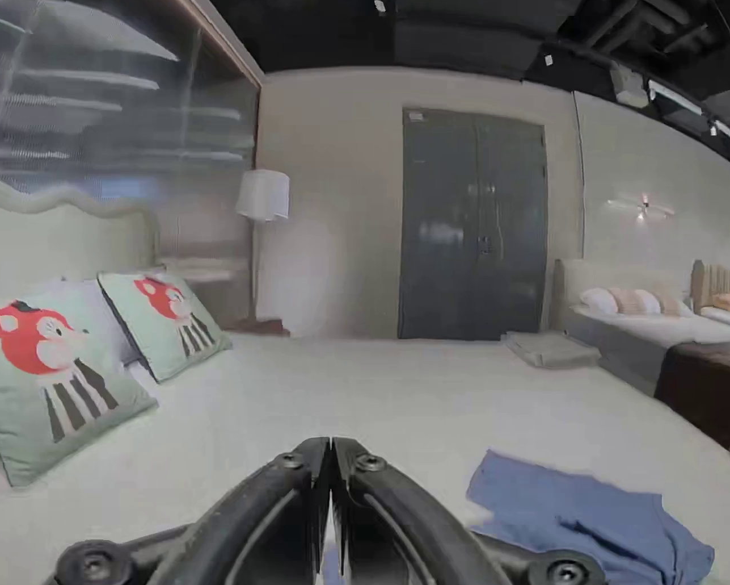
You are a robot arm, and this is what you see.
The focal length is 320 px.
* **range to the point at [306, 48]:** 2.72 m
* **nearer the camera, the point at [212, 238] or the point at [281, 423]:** the point at [281, 423]
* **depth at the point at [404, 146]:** 2.80 m
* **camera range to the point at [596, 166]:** 2.69 m
